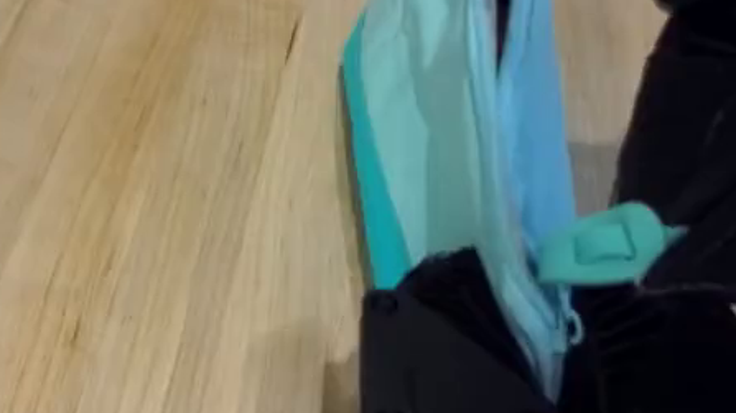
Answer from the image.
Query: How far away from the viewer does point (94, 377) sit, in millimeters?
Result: About 225 mm.
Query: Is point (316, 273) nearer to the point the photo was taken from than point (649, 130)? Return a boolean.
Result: False
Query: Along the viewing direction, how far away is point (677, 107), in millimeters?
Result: About 134 mm.
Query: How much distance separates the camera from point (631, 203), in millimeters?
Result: About 131 mm.
